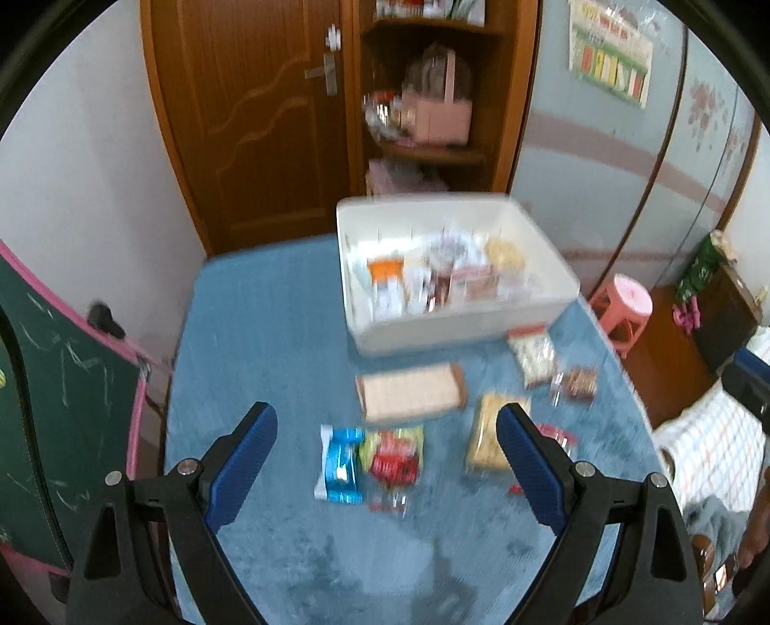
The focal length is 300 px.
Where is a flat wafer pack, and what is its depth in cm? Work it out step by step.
Location: (412, 391)
Endpoints: (361, 402), (465, 387)
Size in the image = √((465 − 361)² + (402 − 387)²) = 105 px
Real size ≈ 12.4 cm
Distance from the camera = focal length × real size ÷ size in the image = 300 × 12.4 ÷ 105 = 35.4 cm
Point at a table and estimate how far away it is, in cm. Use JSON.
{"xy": [268, 346], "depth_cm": 38.6}
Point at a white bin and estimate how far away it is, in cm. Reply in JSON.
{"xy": [461, 326], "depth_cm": 34.7}
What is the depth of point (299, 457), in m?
0.298
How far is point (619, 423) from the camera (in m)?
0.301
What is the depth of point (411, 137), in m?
0.794
